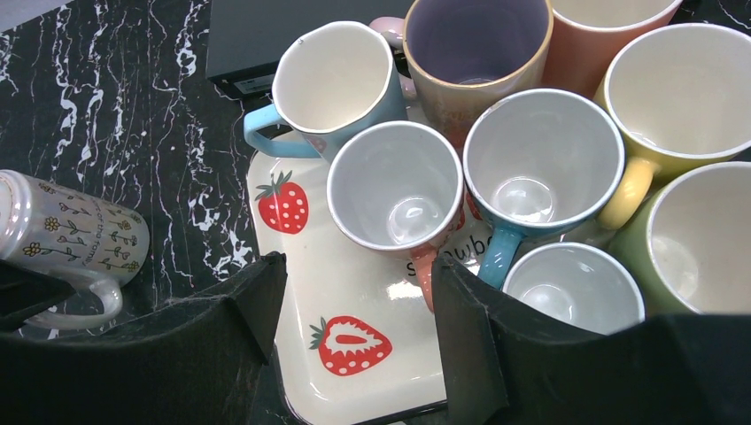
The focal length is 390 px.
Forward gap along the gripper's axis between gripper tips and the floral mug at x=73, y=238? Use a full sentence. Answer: Moving straight along its axis, the tool tip reaches the level of the floral mug at x=73, y=238 after 10.3 centimeters.
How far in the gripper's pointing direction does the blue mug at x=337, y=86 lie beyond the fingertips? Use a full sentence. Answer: Ignoring sideways offset, the blue mug at x=337, y=86 is ahead of the fingertips along the tool axis by 15.6 centimeters.
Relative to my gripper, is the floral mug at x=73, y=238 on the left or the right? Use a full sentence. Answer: To reach the floral mug at x=73, y=238, the hand has to go left.
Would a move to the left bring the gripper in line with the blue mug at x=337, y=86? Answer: yes
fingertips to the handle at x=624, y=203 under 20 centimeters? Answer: yes
